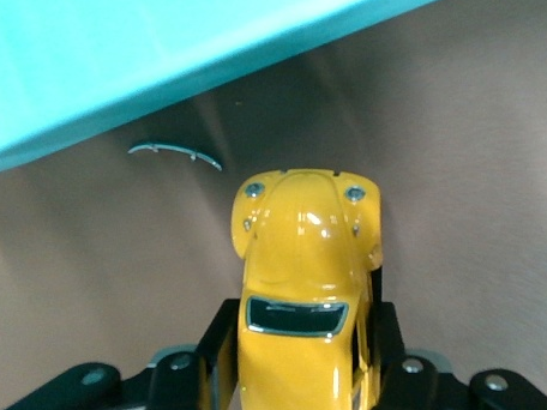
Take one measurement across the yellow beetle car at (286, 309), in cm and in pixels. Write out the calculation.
Actual size ≈ 3.9 cm
Edge pixels: (240, 309), (370, 309)
Size in pixels = 370 - 240 = 130 px
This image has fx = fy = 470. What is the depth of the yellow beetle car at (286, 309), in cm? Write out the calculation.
Distance = focal length · actual size / size in pixels = 470 · 3.9 / 130 = 14.1 cm
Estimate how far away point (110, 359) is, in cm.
22.4
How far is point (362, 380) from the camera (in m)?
0.140
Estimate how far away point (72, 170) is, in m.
0.207
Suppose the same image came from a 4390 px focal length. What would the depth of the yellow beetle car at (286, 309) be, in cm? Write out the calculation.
Distance = focal length · actual size / size in pixels = 4390 · 3.9 / 130 = 131.7 cm
